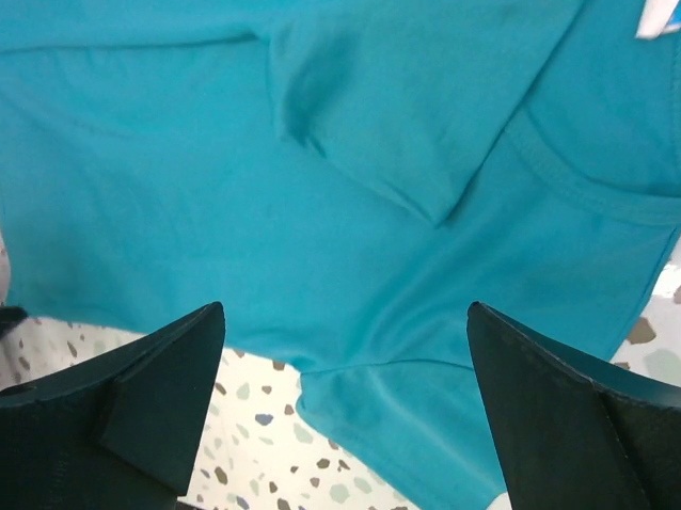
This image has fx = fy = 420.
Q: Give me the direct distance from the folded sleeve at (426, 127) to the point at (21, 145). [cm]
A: The distance is about 38.8 centimeters.
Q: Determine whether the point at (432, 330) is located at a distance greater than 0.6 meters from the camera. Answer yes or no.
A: No.
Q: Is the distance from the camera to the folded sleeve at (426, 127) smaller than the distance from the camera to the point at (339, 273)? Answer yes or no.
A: Yes.
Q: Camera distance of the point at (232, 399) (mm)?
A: I'd estimate 362 millimeters.
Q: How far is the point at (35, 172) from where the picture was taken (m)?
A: Around 0.401 meters.
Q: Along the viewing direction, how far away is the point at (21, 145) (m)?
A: Around 0.400 meters.
